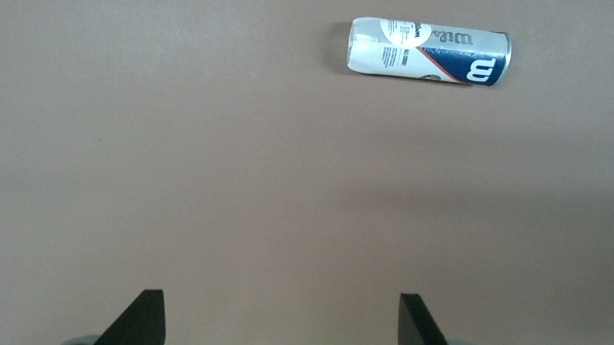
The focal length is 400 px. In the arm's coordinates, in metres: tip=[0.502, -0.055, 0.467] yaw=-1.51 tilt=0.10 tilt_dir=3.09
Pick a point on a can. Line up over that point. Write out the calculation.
Can: pixel (388, 47)
Going straight down, the gripper lands at: (304, 150)
Error right in the image: about 0.114 m
Error up in the image: about 0.146 m
Image right, in the arm's axes = (cos(yaw), sin(yaw)) = (cos(-1.51), sin(-1.51)) = (0.061, -0.998)
Image up, in the arm's axes = (-sin(yaw), cos(yaw)) = (0.998, 0.061)
Move = error right * image right + error up * image up = 0.114 * (0.061, -0.998) + 0.146 * (0.998, 0.061) = (0.153, -0.105) m
Goal = tip + move = (0.502, -0.055) + (0.153, -0.105) = (0.655, -0.160) m
Length of the move = sqrt(0.153^2 + (-0.105)^2) = 0.186 m
Lined up to begin with (within 0.02 m)? 0.186 >= 0.02, so no
